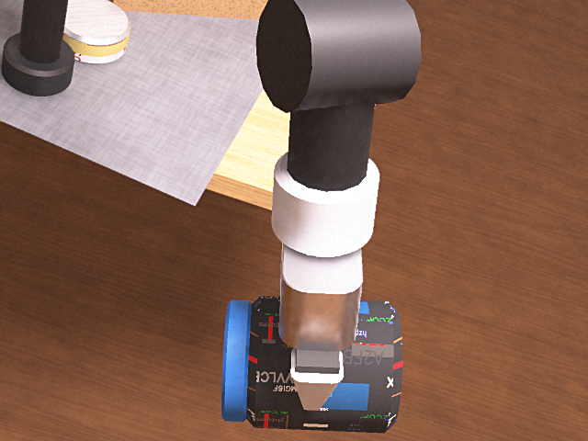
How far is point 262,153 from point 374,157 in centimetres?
109.5

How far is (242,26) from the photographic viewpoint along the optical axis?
1250 mm

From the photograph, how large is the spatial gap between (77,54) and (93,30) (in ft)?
0.102

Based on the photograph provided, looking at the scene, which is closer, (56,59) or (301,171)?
(301,171)

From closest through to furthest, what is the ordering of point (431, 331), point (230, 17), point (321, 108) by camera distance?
1. point (321, 108)
2. point (230, 17)
3. point (431, 331)

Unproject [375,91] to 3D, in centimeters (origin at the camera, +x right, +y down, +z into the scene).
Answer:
(3.9, -6.2, 48.9)

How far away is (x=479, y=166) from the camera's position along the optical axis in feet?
7.403

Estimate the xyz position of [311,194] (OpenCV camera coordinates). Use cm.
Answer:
(0.9, -1.3, 52.0)

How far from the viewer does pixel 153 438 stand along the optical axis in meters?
1.575

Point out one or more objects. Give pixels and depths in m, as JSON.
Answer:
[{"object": "jar", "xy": [272, 385], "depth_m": 0.589}]

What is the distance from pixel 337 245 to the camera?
53.7cm

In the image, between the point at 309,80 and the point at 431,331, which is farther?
the point at 431,331

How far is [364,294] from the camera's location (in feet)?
6.239

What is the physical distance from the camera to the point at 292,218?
53.2cm

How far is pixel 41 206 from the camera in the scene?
71.95 inches

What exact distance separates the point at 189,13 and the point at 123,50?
13.0 cm

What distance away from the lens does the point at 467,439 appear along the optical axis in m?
1.741

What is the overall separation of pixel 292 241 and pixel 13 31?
69.6cm
